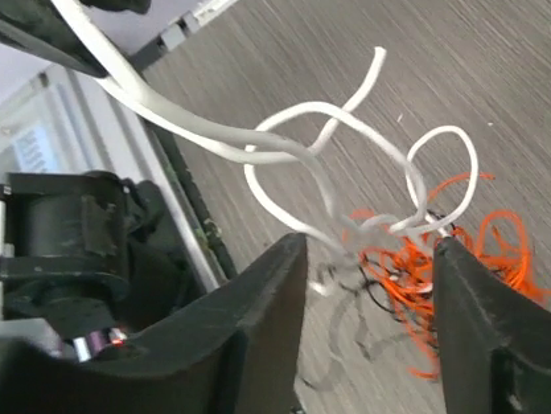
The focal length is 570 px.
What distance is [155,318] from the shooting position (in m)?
0.429

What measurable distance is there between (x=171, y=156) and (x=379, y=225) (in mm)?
213

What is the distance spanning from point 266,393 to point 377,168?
1.116 ft

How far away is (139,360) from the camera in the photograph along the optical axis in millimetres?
73

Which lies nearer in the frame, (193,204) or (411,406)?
(411,406)

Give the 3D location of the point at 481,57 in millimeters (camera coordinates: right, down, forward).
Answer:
(157, -114, 411)

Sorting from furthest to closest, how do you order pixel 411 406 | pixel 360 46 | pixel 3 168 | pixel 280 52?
1. pixel 3 168
2. pixel 280 52
3. pixel 360 46
4. pixel 411 406

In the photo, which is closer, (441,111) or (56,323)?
(56,323)

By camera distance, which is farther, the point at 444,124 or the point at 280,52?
the point at 280,52

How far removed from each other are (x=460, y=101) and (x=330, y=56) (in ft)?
0.412

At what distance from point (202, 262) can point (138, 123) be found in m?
0.165

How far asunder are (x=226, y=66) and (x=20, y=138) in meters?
0.237

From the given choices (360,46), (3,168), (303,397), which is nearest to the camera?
(303,397)

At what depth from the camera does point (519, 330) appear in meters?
0.080

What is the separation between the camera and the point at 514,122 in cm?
38.1

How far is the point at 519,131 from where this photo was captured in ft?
1.238

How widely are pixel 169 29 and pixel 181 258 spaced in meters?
0.269

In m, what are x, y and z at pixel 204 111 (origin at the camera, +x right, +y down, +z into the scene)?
(-0.061, -0.085, 0.524)

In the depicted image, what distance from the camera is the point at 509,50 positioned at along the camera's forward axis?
0.402 meters

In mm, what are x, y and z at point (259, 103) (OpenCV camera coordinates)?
(-12, -89, 498)

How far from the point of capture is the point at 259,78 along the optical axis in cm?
50.8

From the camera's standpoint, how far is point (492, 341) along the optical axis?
75 millimetres

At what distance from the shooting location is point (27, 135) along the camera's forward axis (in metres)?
0.621
